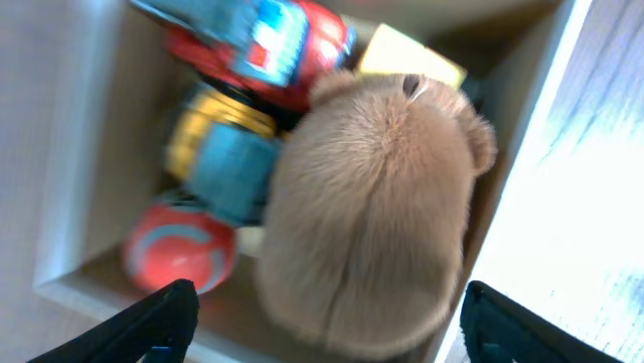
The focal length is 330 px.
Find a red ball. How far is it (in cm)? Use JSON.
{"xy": [179, 246], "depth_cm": 16.8}
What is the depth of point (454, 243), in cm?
10.5
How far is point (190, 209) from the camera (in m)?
0.17
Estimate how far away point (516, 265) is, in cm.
21.7
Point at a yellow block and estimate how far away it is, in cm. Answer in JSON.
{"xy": [394, 54], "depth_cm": 16.8}
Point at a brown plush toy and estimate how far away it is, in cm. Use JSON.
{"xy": [389, 149], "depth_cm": 10.2}
